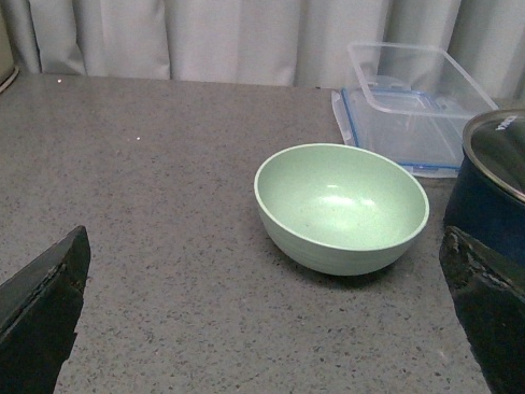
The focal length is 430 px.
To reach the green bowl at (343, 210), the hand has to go right.
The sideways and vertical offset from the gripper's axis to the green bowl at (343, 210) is 0.105m to the right and 0.184m down.
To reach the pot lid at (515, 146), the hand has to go right.
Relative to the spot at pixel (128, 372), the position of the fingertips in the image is higher.
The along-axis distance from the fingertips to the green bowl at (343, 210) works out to 0.236m.
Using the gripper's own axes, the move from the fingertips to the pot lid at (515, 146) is 0.244m to the right, 0.117m down and 0.238m forward.
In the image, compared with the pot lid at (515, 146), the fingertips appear lower.
